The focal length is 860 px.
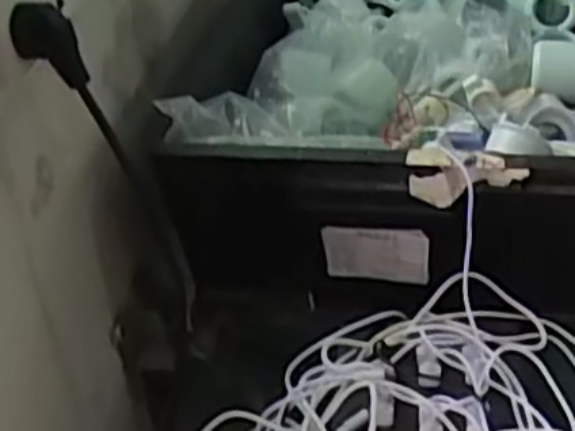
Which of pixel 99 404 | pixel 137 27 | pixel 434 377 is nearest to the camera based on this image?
pixel 434 377

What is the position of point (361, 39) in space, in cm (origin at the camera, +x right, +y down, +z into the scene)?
(7.3, -17.4, 84.7)

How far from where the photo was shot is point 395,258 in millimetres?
666

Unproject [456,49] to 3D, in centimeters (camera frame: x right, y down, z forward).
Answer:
(16.3, -16.0, 81.7)

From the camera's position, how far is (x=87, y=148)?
668 millimetres

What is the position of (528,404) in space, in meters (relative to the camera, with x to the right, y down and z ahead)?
(0.144, 0.114, 0.513)

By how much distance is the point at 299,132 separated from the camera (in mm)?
745

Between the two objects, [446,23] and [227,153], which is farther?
[446,23]

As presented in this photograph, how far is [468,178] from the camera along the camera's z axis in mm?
576

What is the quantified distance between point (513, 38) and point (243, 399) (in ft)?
1.339

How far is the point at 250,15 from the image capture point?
91.4cm

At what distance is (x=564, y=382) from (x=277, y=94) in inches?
14.30

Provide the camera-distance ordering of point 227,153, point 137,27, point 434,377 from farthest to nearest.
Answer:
point 137,27, point 227,153, point 434,377

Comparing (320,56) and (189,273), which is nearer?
(189,273)

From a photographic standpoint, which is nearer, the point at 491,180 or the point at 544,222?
the point at 491,180

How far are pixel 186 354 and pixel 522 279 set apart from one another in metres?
0.309

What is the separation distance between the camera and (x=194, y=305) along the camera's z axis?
758 millimetres

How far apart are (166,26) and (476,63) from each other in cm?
30.3

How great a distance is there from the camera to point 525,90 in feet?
2.468

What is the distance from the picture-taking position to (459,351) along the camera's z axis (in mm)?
551

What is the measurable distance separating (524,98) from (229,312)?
1.054 feet

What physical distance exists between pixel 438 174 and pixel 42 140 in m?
0.278

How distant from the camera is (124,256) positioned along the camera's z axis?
2.412ft
